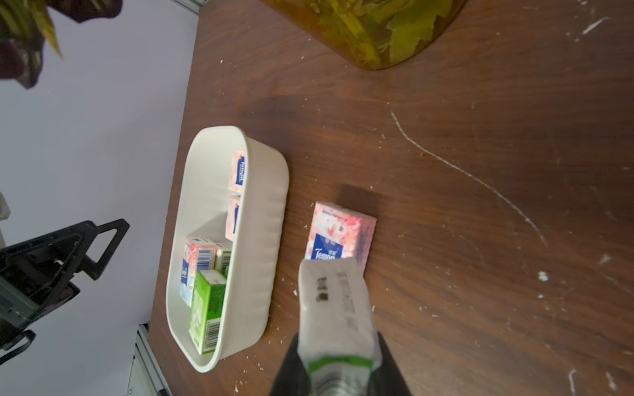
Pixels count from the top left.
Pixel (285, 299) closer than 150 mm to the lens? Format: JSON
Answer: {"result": false}
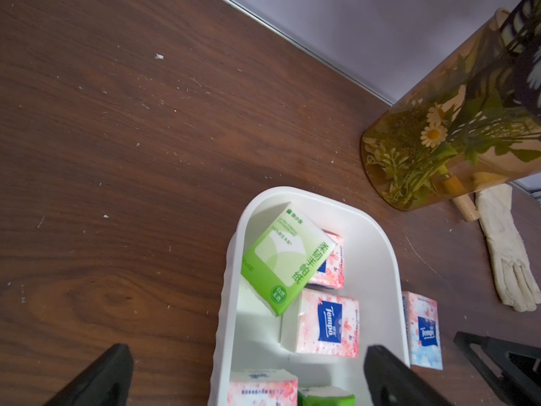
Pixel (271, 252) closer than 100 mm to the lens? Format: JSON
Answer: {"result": false}
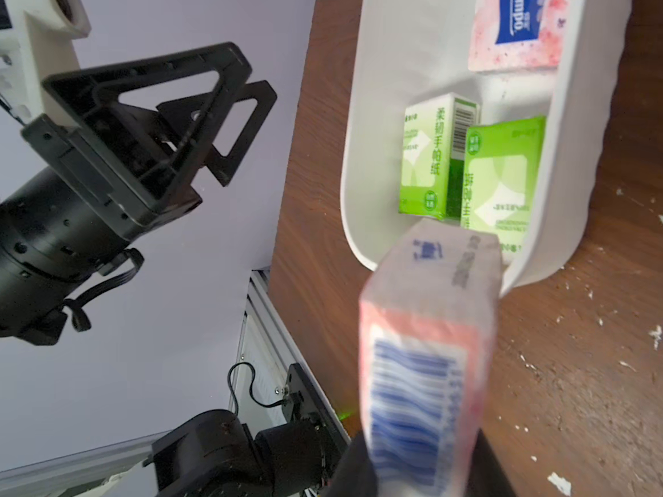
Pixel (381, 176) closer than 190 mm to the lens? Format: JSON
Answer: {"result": false}
